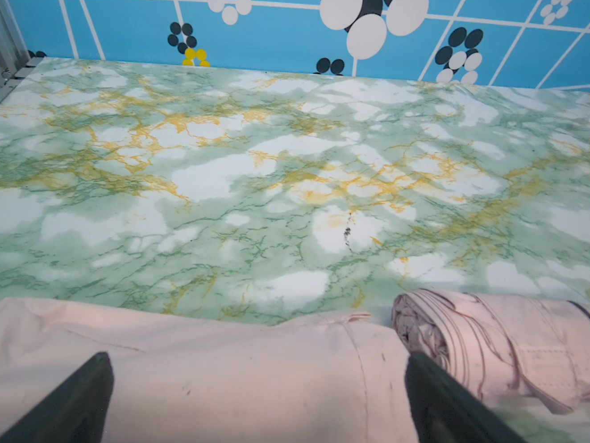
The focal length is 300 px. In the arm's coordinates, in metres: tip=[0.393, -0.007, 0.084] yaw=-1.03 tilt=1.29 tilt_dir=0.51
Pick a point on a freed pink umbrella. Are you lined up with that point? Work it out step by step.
Freed pink umbrella: at (533, 354)
Spot straight below the gripper: (246, 397)
Error right in the picture ~ 0.136 m
Error up in the picture ~ 0.020 m
Picture right, in the arm's axes = (cos(yaw), sin(yaw)) = (cos(-1.03), sin(-1.03)) = (0.515, -0.857)
Picture up, in the arm's axes = (-sin(yaw), cos(yaw)) = (0.857, 0.515)
Move = error right * picture right + error up * picture up = 0.136 * (0.515, -0.857) + 0.020 * (0.857, 0.515) = (0.087, -0.106) m
Target = tip + move = (0.393, -0.007) + (0.087, -0.106) = (0.480, -0.113) m
Distance to move = sqrt(0.087**2 + (-0.106)**2) = 0.137 m
Lined up (within 0.02 m)? 0.137 >= 0.02, so no
